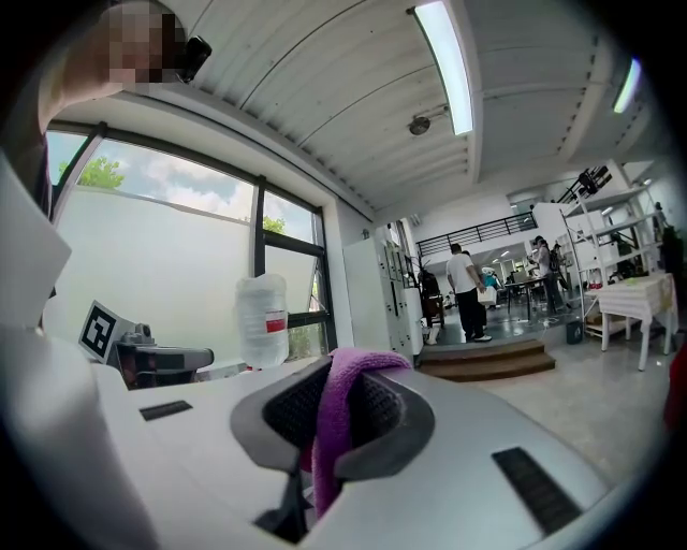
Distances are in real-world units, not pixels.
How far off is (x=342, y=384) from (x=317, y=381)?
0.049 ft

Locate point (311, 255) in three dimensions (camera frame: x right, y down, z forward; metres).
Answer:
(-0.354, -0.284, 1.965)

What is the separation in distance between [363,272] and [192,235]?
1590 mm

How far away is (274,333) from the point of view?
2.352 ft

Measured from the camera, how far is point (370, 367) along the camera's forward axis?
8.8 cm

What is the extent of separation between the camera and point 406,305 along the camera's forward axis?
6.843ft

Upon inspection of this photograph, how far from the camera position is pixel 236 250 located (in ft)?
4.04

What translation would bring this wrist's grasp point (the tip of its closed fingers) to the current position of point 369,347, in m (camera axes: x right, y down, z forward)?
(0.315, 0.678, 1.515)

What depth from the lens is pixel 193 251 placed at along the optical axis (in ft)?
3.09

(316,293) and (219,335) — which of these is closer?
(219,335)

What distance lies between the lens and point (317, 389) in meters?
0.08

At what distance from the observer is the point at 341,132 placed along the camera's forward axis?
1.36 metres

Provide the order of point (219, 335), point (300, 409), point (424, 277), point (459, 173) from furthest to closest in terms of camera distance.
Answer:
point (424, 277) → point (459, 173) → point (219, 335) → point (300, 409)

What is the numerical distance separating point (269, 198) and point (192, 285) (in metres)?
1.22

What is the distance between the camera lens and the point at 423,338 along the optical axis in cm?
253.8

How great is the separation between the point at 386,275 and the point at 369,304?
390 mm

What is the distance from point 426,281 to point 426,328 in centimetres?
85.0

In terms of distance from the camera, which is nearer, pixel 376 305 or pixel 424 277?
pixel 376 305

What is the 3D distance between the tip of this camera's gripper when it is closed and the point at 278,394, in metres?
0.05

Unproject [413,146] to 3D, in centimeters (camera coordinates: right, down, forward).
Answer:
(88.5, -159.4, 154.7)

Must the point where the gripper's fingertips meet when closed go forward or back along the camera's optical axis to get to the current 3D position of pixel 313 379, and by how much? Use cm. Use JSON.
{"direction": "back", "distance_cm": 2.5}

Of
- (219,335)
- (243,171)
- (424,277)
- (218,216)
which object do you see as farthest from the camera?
(424,277)

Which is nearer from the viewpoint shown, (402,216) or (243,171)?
(243,171)

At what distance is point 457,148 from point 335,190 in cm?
175.8

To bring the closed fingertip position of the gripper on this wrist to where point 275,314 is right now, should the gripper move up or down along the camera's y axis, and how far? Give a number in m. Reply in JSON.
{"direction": "down", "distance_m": 0.121}

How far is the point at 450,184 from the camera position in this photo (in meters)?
2.13

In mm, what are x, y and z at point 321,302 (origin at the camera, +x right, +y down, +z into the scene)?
(-236, 299, 1979)
